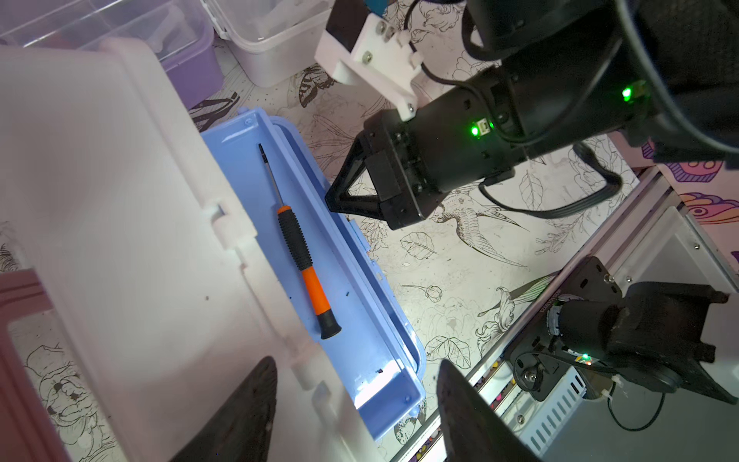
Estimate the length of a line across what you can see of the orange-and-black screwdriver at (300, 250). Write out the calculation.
Real size ≈ 20.7 cm
Opposite edges: (260, 144), (332, 336)
Size in pixels = sqrt((332 - 260)^2 + (336 - 144)^2) = 205 px
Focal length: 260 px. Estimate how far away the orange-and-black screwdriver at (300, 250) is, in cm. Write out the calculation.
Distance from the camera = focal length * real size / size in pixels = 260 * 20.7 / 205 = 26.3 cm
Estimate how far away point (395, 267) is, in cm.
32.3
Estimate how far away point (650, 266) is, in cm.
40.2
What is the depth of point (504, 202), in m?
0.369
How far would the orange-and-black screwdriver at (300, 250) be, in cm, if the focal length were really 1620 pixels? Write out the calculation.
Distance from the camera = focal length * real size / size in pixels = 1620 * 20.7 / 205 = 163.6 cm
